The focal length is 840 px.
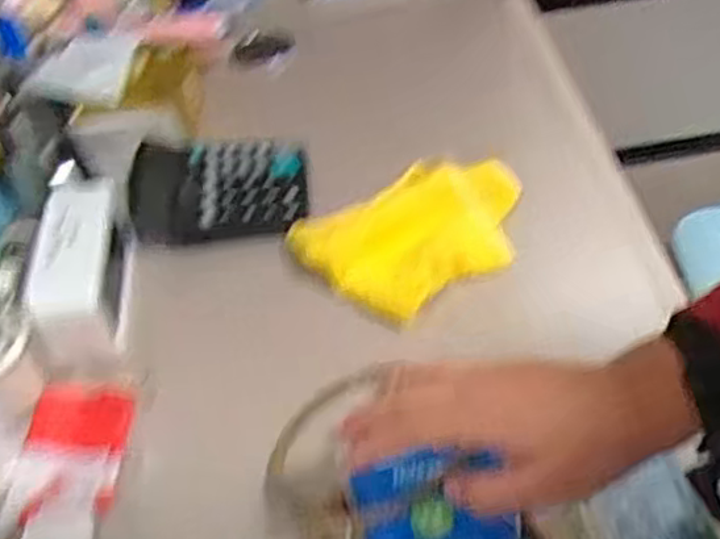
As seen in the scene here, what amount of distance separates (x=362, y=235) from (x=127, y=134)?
25.1 cm

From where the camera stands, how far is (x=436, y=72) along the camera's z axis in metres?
0.97

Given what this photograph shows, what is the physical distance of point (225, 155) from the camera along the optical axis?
28.63 inches

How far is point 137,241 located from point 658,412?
1.402 feet

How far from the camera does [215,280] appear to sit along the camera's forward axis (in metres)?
0.65

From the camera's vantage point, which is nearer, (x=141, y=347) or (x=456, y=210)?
(x=141, y=347)

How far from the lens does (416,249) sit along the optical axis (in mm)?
645

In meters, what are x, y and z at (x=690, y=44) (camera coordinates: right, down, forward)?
(0.408, -0.279, 1.008)

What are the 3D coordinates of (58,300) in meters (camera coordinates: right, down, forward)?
(-0.201, 0.020, 0.580)

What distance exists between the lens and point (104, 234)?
64.0 cm

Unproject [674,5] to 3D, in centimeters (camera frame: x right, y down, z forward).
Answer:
(37.0, -31.0, 95.9)

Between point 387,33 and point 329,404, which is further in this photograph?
point 387,33

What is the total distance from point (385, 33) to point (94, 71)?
13.09 inches

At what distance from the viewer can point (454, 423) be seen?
0.40m

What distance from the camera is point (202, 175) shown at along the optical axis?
71.9cm

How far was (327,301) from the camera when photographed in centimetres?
63.7

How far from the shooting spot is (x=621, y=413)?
1.275 feet

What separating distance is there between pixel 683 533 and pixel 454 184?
0.31m

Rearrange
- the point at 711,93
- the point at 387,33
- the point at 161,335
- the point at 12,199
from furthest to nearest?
the point at 711,93 → the point at 387,33 → the point at 12,199 → the point at 161,335

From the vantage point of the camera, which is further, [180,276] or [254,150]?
[254,150]

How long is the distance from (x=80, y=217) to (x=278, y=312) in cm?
16.0

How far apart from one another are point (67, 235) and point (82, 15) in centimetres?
37.0

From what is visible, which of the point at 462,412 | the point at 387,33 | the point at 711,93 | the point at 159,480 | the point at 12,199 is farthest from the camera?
the point at 711,93
